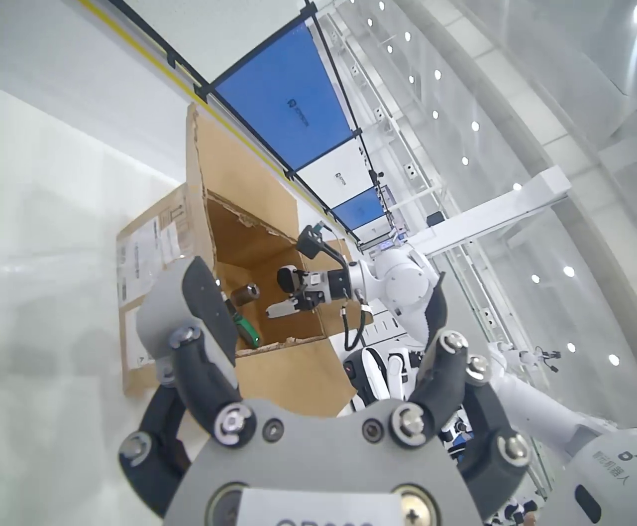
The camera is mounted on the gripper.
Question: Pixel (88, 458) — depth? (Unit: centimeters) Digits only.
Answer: 22.6

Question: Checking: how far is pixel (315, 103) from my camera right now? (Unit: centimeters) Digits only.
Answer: 242.8

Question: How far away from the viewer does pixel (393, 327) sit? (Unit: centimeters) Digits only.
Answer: 323.8

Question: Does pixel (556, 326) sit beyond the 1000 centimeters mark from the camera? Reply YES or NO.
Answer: NO

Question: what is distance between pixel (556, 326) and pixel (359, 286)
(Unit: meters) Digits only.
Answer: 8.233

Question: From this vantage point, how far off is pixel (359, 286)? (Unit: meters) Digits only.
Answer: 0.412

